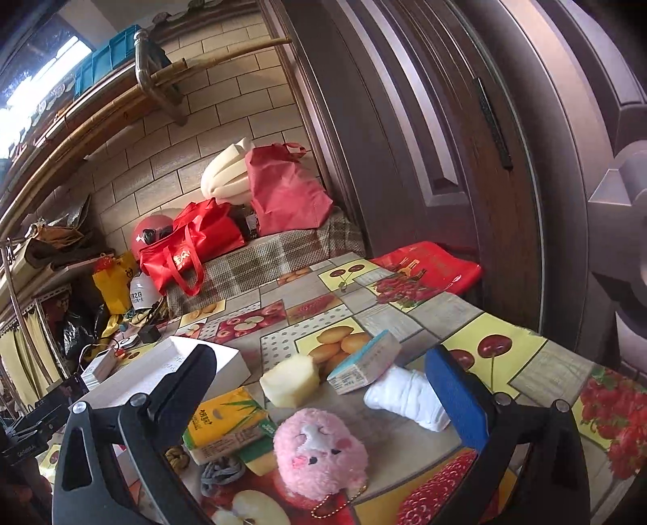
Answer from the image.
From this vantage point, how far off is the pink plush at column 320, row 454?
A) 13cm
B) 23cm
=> A)
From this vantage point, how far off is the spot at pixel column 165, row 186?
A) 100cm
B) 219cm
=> A)
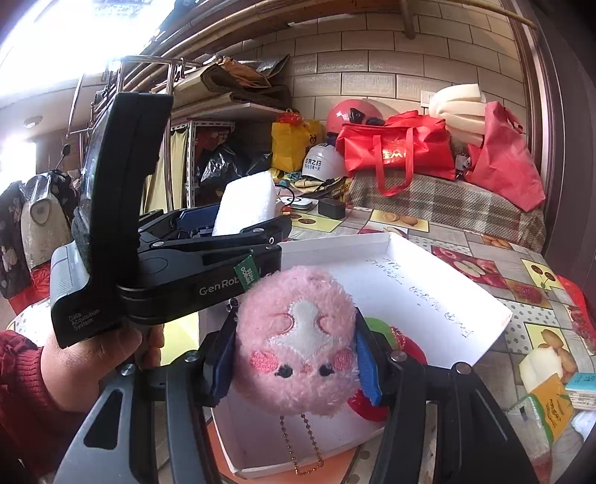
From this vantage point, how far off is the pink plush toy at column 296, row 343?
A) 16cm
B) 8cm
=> B)
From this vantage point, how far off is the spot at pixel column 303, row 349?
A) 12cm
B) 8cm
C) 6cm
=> B)
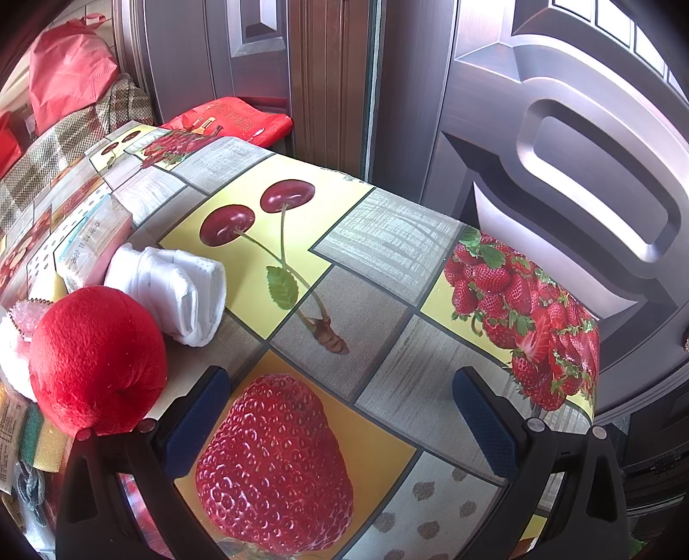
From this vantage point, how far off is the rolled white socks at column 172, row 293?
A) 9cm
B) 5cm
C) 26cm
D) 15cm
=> A)
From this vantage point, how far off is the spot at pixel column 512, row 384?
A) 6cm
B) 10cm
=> B)
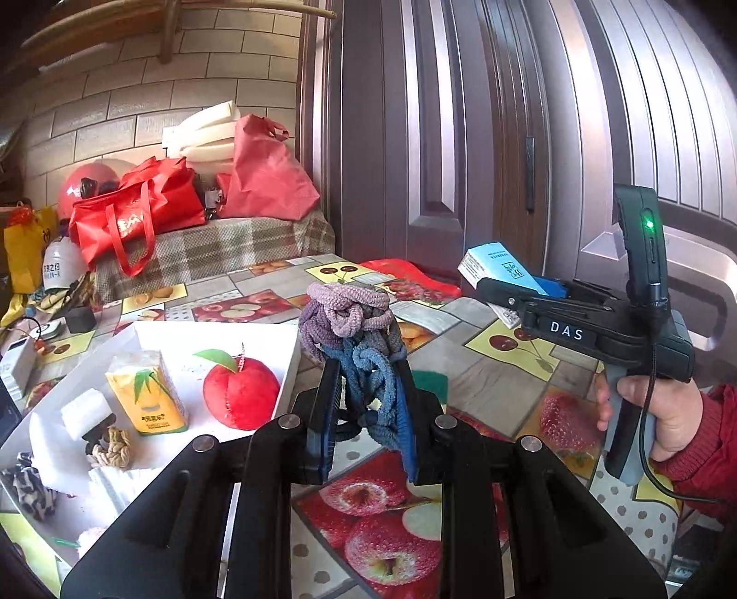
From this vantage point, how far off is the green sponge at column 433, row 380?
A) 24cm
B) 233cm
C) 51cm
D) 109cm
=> A)
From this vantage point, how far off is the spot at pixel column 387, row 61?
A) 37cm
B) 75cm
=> B)
